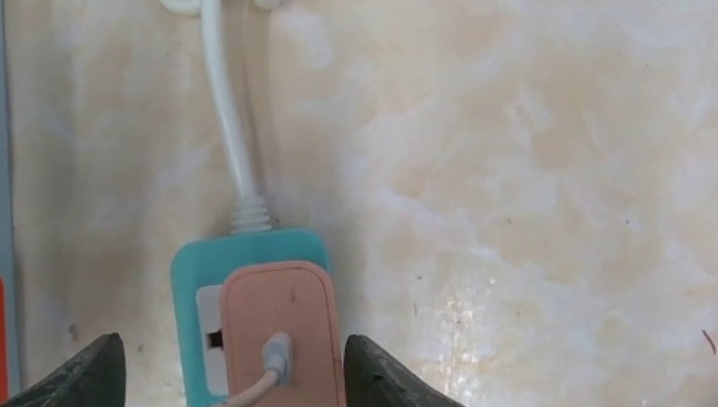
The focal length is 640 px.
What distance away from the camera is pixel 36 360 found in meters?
0.215

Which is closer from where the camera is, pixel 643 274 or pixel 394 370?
pixel 394 370

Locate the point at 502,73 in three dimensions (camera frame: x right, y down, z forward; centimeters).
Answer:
(4.7, -4.3, 23.1)

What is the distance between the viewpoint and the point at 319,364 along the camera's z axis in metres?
0.152

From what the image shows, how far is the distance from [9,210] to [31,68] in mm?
53

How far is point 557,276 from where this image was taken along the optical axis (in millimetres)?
227

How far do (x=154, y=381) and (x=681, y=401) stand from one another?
0.586 ft

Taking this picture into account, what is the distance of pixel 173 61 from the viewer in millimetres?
226

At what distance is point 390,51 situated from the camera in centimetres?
23.0

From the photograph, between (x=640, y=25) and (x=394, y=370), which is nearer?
(x=394, y=370)

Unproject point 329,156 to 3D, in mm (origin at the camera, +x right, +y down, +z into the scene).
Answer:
(-11, -16, 226)

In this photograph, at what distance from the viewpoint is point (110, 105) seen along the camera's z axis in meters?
0.224

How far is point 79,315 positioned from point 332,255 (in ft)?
0.310

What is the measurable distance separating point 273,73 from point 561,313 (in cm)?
12.8

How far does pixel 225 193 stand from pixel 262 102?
34 mm

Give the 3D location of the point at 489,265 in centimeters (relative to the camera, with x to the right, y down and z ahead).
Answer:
(4.3, 2.2, 22.6)

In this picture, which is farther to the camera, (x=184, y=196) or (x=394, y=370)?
(x=184, y=196)

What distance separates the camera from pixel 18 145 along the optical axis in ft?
0.726

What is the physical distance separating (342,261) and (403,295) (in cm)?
2.4

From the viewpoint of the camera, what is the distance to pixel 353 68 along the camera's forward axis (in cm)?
22.9

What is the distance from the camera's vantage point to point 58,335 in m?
0.216
